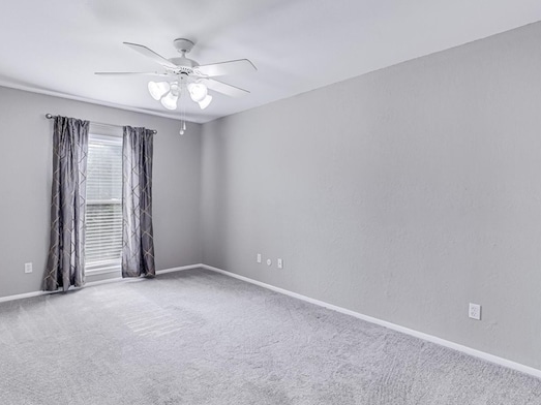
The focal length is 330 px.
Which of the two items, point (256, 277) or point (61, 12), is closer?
point (61, 12)

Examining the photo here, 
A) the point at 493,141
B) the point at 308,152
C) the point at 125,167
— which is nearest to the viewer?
the point at 493,141

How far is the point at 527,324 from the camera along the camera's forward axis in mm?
2393

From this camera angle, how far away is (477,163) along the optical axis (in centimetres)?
262

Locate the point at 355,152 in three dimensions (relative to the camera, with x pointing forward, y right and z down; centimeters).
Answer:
(343, 88, -52)

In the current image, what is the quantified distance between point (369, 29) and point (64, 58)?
2614 mm

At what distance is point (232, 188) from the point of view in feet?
16.2

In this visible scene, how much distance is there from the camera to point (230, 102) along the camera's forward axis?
14.1 ft

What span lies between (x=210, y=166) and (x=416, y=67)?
3.35 meters

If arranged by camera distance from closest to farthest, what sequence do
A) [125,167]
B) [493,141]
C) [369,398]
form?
[369,398]
[493,141]
[125,167]

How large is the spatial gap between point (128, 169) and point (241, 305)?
8.36 feet

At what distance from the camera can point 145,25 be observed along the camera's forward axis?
230 centimetres

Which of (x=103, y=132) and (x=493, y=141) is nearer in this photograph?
(x=493, y=141)

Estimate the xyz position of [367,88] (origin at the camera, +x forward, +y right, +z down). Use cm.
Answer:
(330, 97, -114)

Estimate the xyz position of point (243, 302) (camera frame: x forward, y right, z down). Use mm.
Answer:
(3793, -319, 1168)

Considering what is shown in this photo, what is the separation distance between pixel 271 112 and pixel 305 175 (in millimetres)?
1040

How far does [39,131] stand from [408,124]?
415cm

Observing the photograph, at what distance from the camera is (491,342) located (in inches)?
100

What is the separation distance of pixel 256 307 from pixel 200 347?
1.05 m

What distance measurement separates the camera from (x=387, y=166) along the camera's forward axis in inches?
125

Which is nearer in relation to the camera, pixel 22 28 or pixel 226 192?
pixel 22 28

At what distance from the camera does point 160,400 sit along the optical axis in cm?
198

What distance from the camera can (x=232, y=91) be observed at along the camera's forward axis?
294 cm
